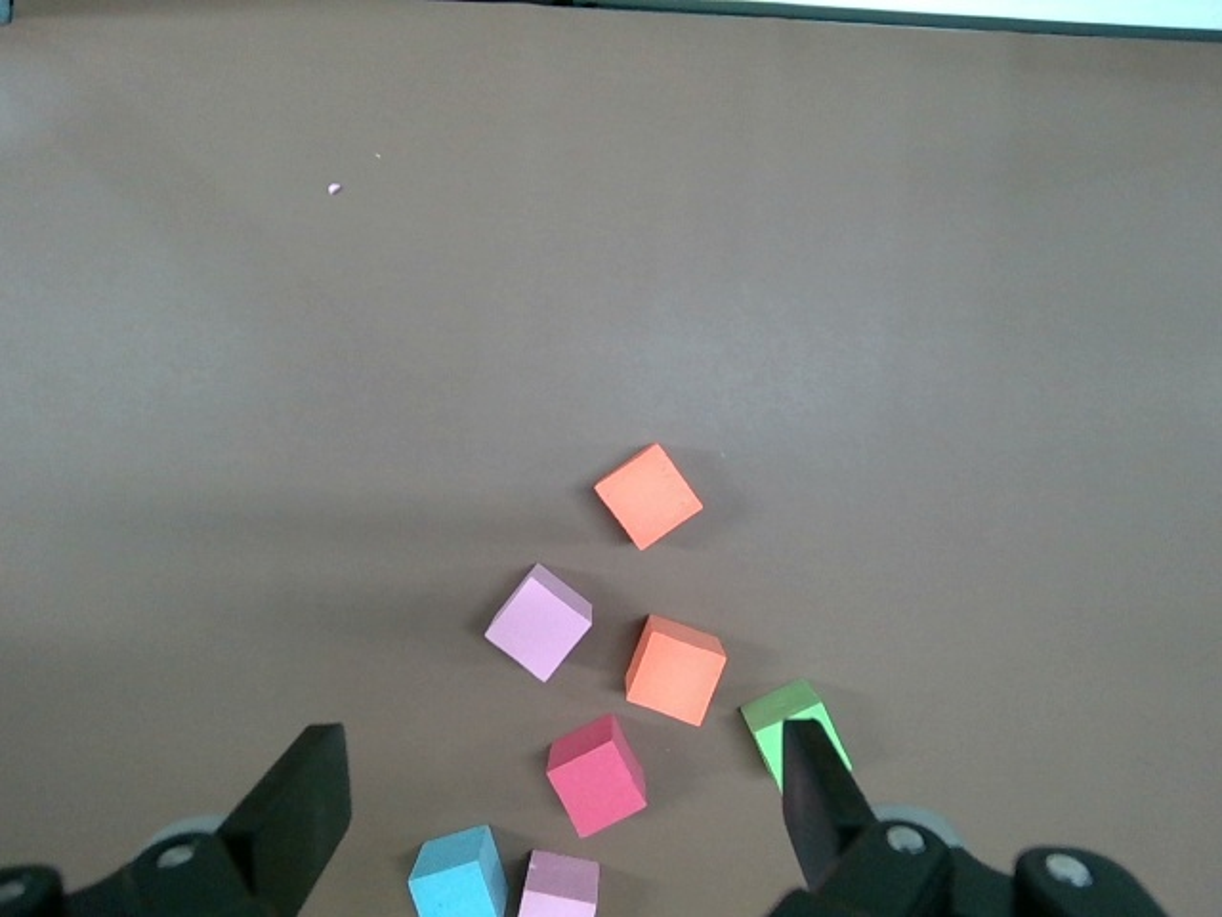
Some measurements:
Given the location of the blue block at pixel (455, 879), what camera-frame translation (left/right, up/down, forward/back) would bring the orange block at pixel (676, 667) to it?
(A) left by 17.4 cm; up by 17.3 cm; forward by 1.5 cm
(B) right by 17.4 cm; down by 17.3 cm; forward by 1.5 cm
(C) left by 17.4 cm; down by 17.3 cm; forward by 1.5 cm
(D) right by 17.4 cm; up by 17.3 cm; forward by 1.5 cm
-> (C)
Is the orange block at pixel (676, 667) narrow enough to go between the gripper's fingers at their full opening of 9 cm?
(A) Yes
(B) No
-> (A)
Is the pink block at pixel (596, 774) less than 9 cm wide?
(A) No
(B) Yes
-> (B)
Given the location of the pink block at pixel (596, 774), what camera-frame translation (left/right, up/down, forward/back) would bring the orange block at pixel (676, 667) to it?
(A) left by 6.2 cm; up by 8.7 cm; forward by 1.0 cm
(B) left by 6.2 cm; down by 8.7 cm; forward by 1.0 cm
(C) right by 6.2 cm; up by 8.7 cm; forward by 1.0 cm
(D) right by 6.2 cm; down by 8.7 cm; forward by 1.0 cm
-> (B)
